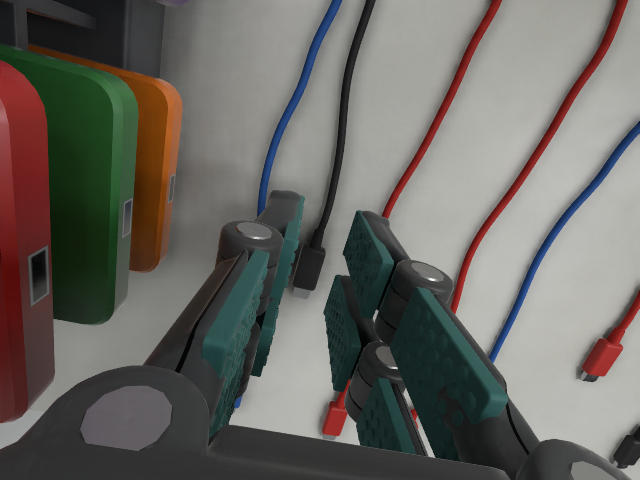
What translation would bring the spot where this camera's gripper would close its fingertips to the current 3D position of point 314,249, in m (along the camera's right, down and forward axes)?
(-0.001, -0.010, 0.042)

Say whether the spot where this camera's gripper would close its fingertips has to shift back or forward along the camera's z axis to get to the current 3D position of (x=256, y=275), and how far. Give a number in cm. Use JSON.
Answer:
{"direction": "back", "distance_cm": 5.9}

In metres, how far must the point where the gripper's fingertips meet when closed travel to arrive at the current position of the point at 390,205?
0.061

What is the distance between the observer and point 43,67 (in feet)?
0.250

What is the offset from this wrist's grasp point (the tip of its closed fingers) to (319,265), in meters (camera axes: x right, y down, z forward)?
(0.001, -0.001, 0.045)

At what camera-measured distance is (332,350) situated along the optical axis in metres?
0.124

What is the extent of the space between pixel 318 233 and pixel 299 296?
38 mm

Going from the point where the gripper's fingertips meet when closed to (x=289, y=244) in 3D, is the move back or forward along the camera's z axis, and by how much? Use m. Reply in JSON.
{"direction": "back", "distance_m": 0.036}

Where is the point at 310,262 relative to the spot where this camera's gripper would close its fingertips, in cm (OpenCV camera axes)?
(-0.3, -0.3, 4.4)

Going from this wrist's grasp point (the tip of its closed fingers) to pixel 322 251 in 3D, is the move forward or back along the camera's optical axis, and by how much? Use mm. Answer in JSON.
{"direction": "forward", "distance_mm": 43}

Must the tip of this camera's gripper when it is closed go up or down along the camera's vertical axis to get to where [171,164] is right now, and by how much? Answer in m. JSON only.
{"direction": "up", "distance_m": 0.041}

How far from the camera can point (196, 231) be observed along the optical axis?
171 millimetres

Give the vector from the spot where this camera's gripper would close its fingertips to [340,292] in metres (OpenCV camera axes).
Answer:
(0.010, 0.006, 0.006)

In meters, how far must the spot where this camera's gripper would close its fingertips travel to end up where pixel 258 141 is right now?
0.070

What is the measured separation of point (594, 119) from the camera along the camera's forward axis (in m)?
0.157

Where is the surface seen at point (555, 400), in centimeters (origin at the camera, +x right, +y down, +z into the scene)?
(15.4, 10.5, 22.4)

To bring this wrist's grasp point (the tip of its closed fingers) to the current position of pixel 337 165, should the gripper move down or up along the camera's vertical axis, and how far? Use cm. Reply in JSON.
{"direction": "up", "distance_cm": 4.9}

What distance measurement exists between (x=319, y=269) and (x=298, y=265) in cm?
1.1

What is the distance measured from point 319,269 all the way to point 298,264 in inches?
0.43

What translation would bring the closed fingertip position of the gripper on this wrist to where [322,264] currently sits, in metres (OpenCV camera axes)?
(0.003, -0.002, 0.046)
